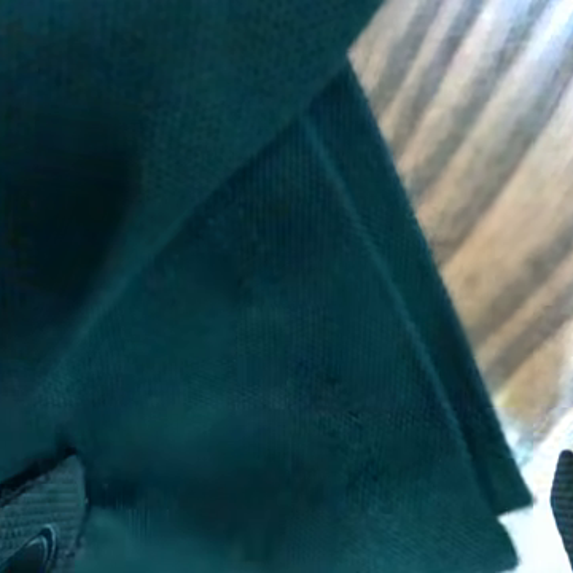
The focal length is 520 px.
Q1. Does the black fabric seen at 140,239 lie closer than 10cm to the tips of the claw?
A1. Yep

